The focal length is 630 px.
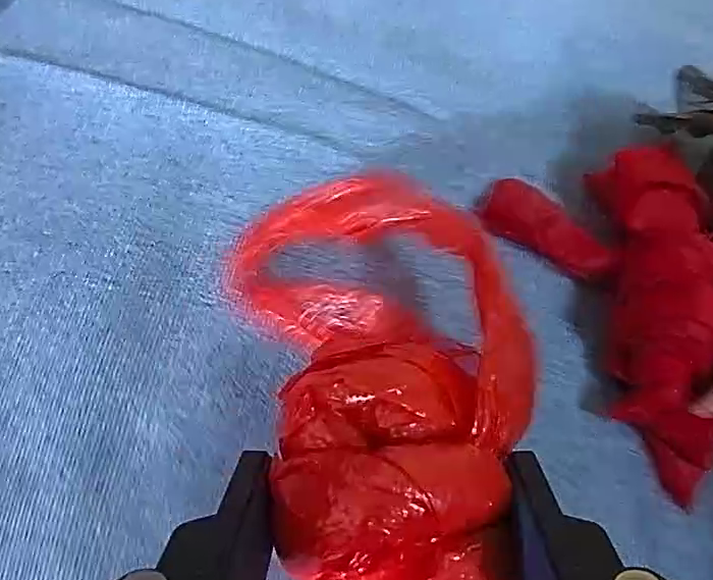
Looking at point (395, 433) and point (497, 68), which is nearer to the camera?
point (395, 433)

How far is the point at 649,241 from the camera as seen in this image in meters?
0.187

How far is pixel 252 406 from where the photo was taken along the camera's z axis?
0.157 meters

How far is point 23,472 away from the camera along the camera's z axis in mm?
139

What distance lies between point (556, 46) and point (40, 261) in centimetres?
24.2

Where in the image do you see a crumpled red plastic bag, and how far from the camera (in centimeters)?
(399, 486), 10.1 centimeters

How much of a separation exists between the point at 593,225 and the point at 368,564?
0.158 meters

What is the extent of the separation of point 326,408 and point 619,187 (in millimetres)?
141

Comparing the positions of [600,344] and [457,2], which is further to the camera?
[457,2]

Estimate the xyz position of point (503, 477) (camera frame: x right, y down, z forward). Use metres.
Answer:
(0.027, 0.034, 0.109)

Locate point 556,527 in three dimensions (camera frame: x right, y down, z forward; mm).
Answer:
(32, 38, 91)

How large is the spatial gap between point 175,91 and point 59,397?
12.0cm

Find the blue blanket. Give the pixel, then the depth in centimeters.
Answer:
(140,180), 19.0 centimeters

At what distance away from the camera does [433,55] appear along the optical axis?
25.0 cm

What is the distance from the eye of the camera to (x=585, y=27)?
291mm

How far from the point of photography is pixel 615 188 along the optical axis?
7.99 inches

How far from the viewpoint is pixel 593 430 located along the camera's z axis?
0.167 meters

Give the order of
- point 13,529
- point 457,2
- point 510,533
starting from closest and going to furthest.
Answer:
point 510,533 → point 13,529 → point 457,2

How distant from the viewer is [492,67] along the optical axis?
253 millimetres
